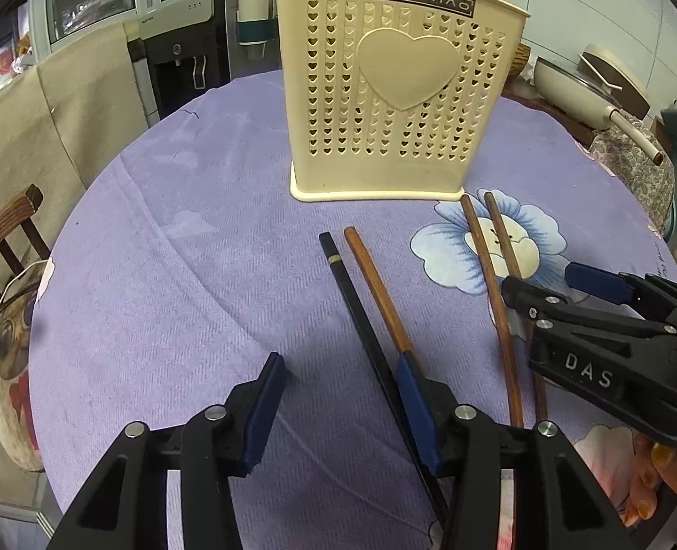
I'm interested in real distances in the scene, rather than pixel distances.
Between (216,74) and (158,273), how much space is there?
0.688 metres

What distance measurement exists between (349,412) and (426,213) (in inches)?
5.52

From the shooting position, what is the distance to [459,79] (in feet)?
0.420

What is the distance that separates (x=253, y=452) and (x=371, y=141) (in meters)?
0.170

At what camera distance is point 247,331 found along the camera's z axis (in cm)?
13.5

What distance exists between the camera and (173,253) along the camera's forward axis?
163 millimetres

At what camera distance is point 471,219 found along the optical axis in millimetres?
185

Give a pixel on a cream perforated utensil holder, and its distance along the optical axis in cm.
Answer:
(397, 99), 13.7 cm

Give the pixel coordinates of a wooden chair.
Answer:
(0, 245)

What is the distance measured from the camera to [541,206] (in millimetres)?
208

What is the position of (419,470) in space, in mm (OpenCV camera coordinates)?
(34, 81, 96)

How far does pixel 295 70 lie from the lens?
121 mm

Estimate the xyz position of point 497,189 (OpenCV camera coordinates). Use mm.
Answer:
(137, -75, 216)

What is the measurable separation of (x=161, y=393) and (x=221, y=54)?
2.498 ft

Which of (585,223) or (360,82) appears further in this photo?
(585,223)

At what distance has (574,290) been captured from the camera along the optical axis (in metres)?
0.154

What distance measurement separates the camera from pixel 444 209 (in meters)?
0.195

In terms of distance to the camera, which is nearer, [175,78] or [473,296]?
[473,296]

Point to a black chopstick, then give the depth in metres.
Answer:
[356,301], 0.144 metres

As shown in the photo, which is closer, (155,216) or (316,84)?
(316,84)
